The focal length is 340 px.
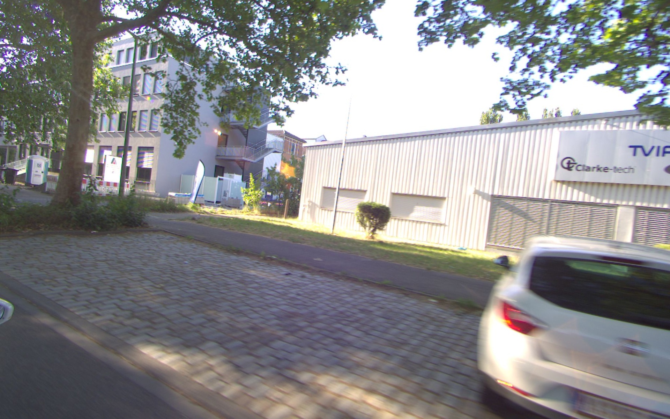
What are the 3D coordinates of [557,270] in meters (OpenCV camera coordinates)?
(1.66, 0.37, 2.59)

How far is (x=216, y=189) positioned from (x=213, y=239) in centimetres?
2075

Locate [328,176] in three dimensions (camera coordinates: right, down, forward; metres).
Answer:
(-0.50, -2.48, 20.89)

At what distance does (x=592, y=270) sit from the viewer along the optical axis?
245 centimetres

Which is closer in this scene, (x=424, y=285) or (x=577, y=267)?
(x=577, y=267)

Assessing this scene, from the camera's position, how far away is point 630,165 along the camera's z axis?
1356 cm

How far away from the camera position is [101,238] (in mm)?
8677

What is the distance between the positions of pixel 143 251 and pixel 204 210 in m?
16.7

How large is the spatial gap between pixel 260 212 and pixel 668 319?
23684 mm

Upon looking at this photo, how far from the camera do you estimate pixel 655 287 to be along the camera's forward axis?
227 cm

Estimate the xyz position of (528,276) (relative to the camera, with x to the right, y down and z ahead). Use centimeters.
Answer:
(144, 41, 258)

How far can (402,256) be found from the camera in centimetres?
1028

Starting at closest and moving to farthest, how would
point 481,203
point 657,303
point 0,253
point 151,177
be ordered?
point 657,303, point 0,253, point 481,203, point 151,177

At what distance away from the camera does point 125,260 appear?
6685mm

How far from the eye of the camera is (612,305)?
2146 mm

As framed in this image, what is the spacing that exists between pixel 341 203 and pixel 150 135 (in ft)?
68.1

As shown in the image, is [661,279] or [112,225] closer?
[661,279]

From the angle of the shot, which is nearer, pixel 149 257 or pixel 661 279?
pixel 661 279

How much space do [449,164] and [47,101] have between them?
72.9 feet

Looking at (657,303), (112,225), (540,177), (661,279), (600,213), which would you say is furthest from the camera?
(540,177)

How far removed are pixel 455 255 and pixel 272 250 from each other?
21.0 ft

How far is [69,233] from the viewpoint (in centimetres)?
834

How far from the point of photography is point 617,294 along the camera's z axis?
7.22ft
